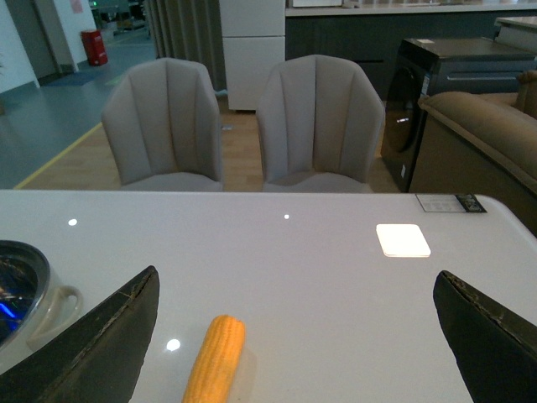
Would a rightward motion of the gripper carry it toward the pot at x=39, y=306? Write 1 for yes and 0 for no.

0

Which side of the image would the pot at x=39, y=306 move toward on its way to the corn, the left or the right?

right

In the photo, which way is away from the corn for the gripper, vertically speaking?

up

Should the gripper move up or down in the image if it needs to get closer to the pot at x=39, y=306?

down

